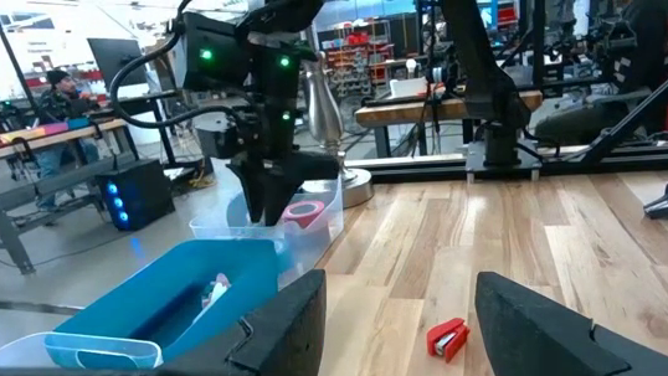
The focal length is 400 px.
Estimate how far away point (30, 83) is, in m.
3.374
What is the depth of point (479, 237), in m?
0.538
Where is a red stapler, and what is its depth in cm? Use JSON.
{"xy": [447, 335], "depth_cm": 35.0}
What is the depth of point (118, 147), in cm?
361.1
